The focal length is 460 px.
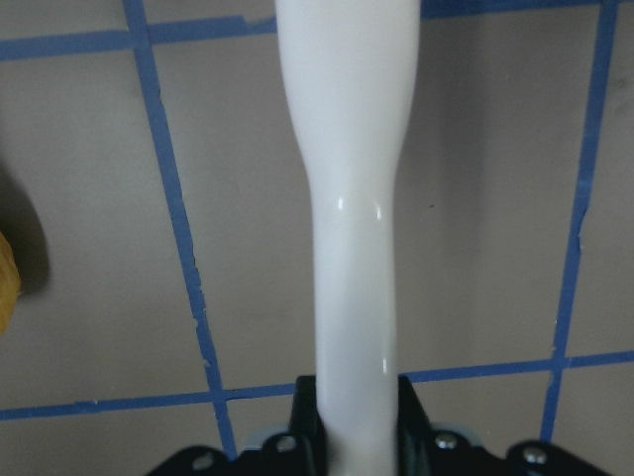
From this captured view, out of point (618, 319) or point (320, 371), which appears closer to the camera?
point (320, 371)

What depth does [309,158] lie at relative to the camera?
0.439 ft

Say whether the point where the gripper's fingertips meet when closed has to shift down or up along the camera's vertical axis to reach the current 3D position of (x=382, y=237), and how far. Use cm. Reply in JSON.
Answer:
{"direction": "up", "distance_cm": 5.9}

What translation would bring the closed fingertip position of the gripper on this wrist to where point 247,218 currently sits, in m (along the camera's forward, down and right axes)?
(0.118, -0.070, -0.057)

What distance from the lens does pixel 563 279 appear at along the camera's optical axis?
30.3cm

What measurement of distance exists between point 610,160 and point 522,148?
55 mm

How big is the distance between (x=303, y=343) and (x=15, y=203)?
19.8cm

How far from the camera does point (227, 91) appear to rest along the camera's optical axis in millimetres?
249

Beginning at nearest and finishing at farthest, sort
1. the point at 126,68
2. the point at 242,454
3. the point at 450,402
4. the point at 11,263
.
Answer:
the point at 242,454
the point at 126,68
the point at 11,263
the point at 450,402

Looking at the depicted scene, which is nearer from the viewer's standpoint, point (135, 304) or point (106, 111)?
point (106, 111)

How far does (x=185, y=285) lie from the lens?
0.295 m

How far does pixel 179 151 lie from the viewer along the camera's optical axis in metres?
0.261

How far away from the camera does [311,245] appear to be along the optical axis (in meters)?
0.287

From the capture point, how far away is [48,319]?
0.301 metres

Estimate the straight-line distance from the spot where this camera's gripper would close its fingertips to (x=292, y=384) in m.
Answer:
0.178

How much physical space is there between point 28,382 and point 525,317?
13.75 inches

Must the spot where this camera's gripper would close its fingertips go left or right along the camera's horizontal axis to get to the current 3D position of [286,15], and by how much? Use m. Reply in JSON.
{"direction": "left", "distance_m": 0.021}

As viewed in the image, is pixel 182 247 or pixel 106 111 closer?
pixel 106 111

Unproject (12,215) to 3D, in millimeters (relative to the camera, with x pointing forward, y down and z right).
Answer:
(272, -12, -185)

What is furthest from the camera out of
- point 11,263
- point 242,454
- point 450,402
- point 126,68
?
point 450,402

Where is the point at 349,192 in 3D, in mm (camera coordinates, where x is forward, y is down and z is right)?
(127, -12, 7)

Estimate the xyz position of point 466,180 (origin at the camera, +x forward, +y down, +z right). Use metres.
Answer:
(0.274, -0.032, 0.086)

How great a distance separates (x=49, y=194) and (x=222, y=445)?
219 millimetres

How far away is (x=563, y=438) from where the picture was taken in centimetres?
35.9

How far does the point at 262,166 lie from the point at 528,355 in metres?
0.229

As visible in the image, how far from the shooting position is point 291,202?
0.903 ft

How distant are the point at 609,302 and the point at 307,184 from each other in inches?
8.73
